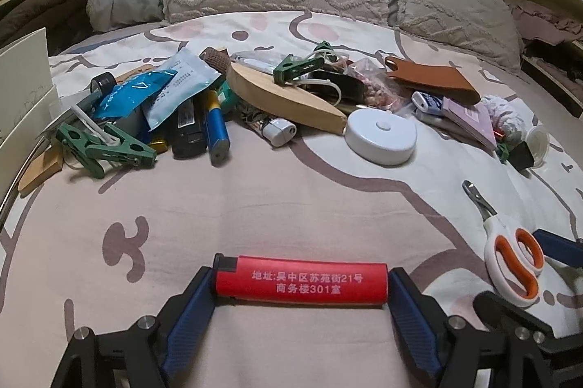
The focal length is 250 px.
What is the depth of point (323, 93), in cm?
17.9
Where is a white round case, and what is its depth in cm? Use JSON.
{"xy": [381, 136], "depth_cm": 15.7}
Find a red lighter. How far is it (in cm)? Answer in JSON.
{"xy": [303, 277], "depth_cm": 10.0}
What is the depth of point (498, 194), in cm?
15.1
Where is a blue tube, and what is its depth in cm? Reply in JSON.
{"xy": [216, 121], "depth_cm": 15.2}
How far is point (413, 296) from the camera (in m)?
0.084
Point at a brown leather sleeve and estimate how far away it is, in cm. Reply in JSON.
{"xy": [430, 79], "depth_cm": 19.9}
